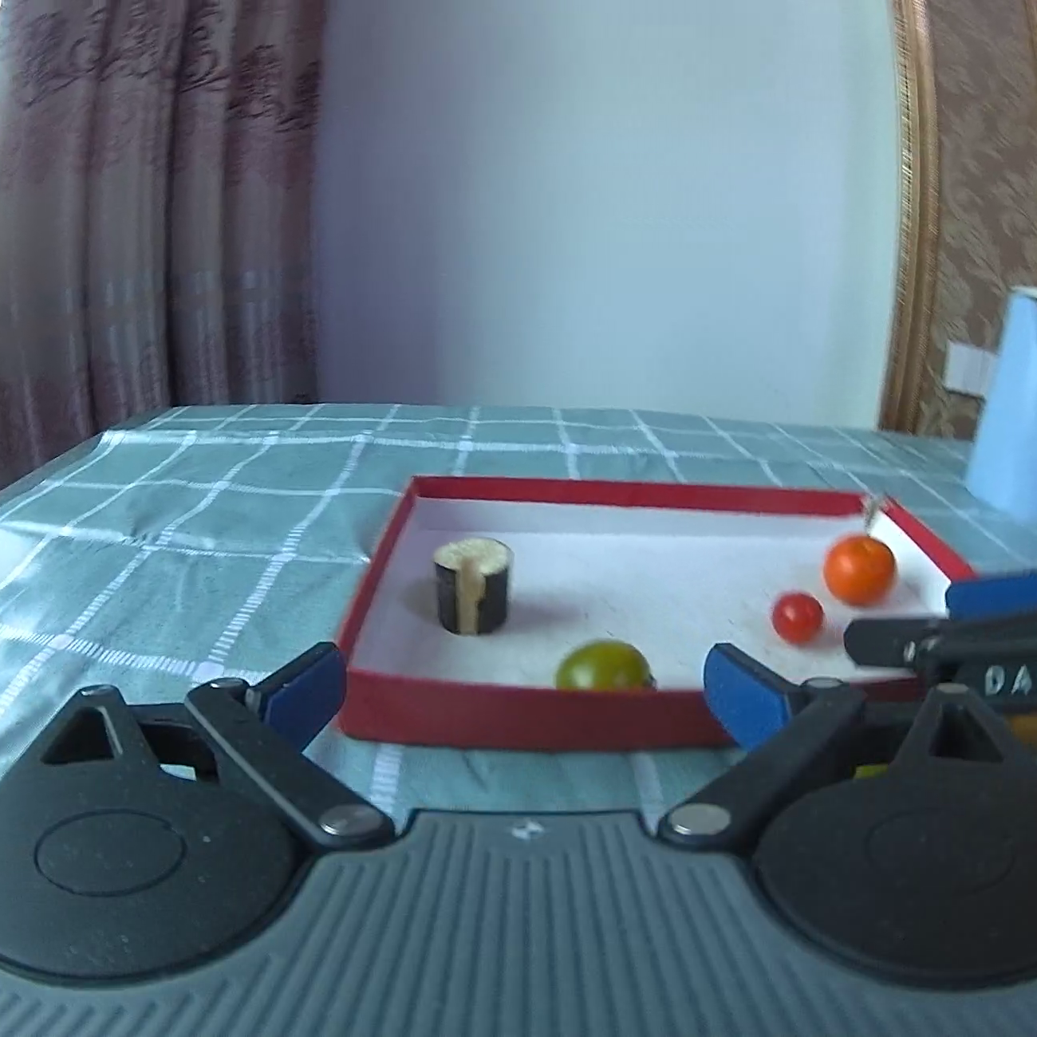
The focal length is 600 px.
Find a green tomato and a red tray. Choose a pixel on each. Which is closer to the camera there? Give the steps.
Green tomato: pixel (603, 664), depth ≈ 20.1 cm
Red tray: pixel (673, 570), depth ≈ 32.6 cm
Depths: 20.1 < 32.6
Closer: green tomato
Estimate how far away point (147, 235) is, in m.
0.717
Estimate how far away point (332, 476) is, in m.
0.436
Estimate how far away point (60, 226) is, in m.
0.580
